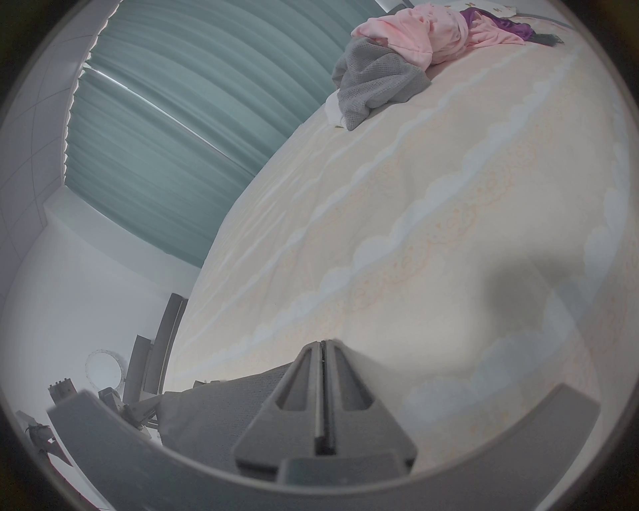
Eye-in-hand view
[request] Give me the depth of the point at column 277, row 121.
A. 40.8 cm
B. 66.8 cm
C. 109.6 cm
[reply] C
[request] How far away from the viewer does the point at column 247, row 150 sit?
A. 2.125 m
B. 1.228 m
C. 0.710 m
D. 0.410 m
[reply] B
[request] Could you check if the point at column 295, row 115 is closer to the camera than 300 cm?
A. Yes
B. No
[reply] A
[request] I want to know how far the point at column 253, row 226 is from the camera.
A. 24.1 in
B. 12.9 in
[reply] B
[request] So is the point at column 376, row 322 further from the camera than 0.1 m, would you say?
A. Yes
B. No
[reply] B
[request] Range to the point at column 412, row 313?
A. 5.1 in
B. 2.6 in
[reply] B
